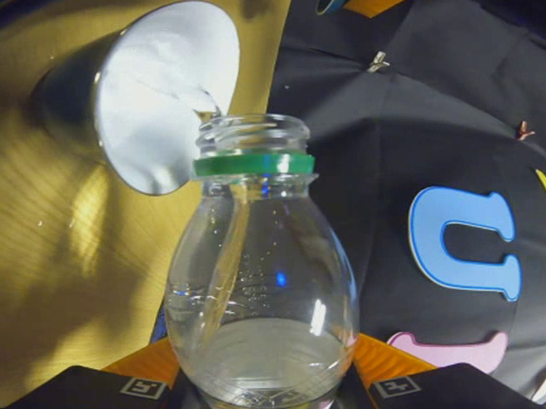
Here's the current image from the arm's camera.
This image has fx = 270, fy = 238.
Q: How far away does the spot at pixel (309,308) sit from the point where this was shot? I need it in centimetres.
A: about 7.0 centimetres
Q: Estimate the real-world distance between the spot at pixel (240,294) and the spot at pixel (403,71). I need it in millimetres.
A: about 589 millimetres
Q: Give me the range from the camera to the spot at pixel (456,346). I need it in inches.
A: about 13.4 inches
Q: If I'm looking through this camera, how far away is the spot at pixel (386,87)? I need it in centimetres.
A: about 45.5 centimetres
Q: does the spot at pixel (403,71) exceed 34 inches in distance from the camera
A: no
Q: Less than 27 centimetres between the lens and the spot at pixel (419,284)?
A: no
